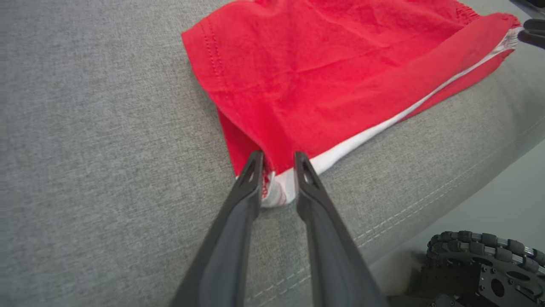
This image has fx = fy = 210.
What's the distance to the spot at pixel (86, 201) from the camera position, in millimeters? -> 91
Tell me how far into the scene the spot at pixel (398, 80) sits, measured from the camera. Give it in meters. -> 0.155
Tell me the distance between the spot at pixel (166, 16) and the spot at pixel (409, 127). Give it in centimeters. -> 19.4
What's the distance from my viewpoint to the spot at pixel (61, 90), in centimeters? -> 10.7
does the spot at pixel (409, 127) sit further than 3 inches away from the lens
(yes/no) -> Yes.
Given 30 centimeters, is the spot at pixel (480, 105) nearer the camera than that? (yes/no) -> Yes.
